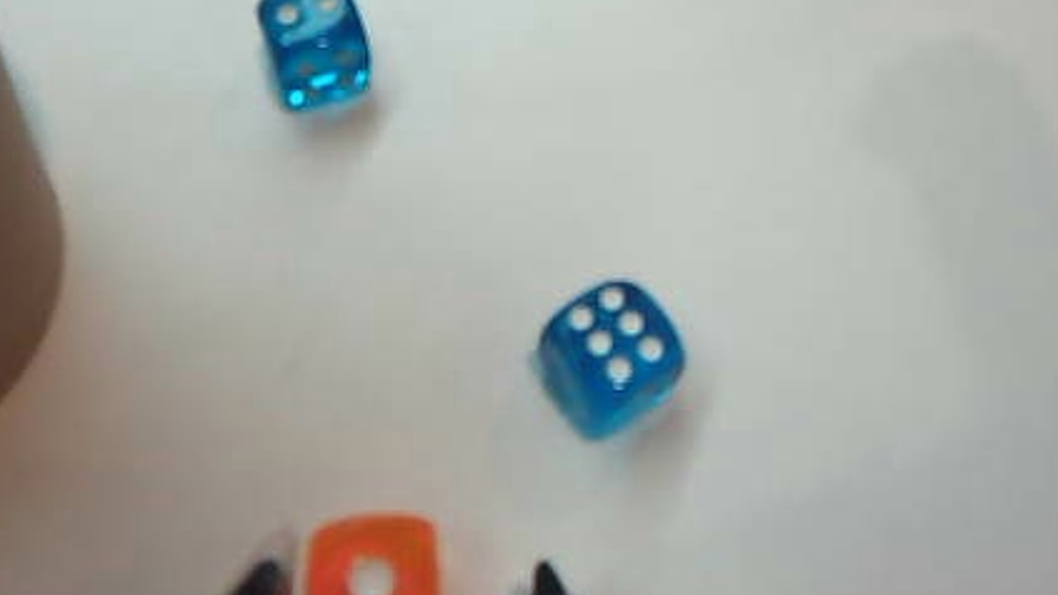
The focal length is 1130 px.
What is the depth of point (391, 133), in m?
0.141
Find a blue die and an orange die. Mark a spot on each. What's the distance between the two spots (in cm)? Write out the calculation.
Blue die: at (611, 361), depth ≈ 11.3 cm
Orange die: at (373, 593), depth ≈ 10.0 cm
Offset in the image plane ≈ 2.9 cm
Depth offset = 11.3 - 10.0 = 1.3 cm
Straight-line distance = sqrt(offset in the image plane^2 + depth offset^2) = sqrt(2.9^2 + 1.3^2) = 3.2 cm
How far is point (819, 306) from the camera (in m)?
0.130
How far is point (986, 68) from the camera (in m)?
0.149
